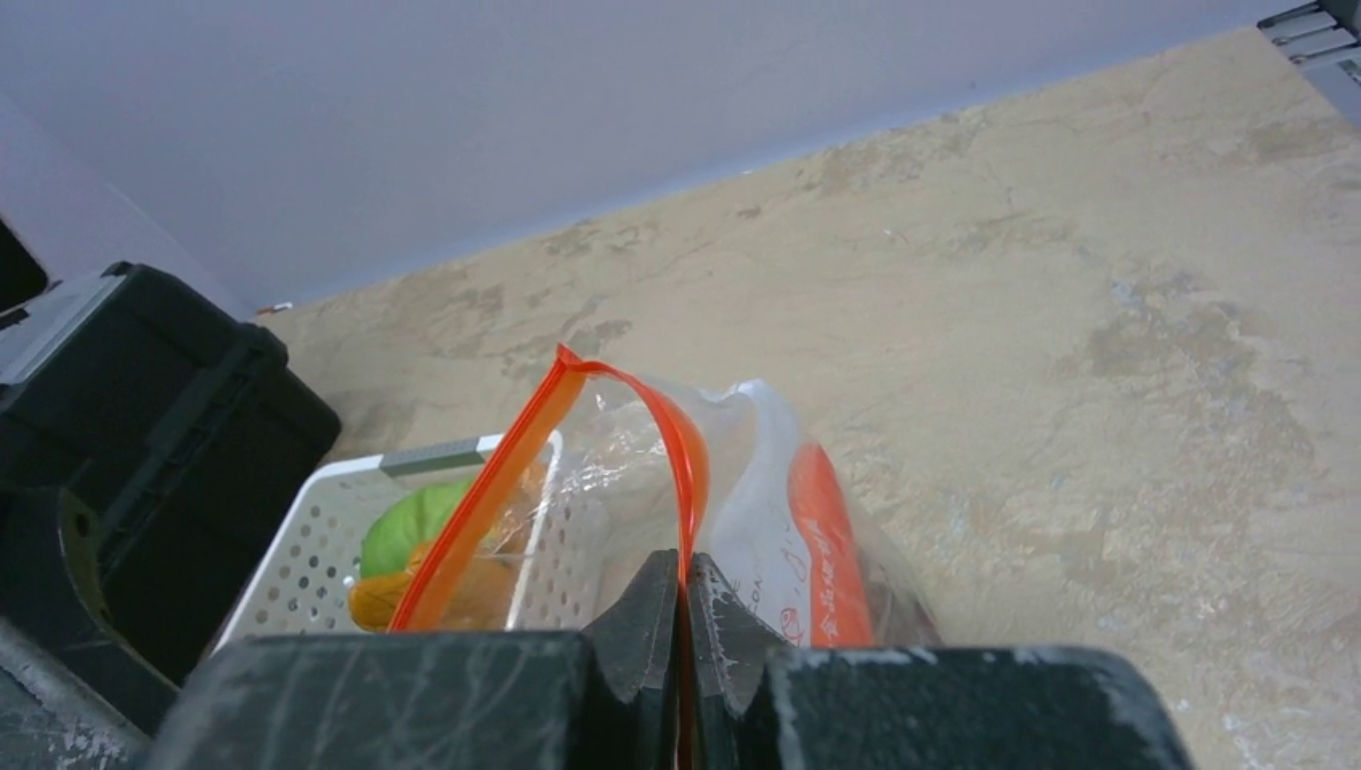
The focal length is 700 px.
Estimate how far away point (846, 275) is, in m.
0.523
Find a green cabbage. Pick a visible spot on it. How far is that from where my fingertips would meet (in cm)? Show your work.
Where the fingertips would meet: pixel (681, 566), depth ≈ 14.6 cm
Green cabbage: pixel (408, 525), depth ≈ 39.1 cm
Forward = object depth - fingertip depth = 39.1 - 14.6 = 24.5 cm
Right of the fingertips ≈ -15.8 cm
Down from the fingertips ≈ 3.8 cm
Distance = sqrt(forward^2 + right^2 + down^2) = sqrt(24.5^2 + (-15.8)^2 + 3.8^2) = 29.4 cm
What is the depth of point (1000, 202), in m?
0.510
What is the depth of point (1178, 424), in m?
0.356
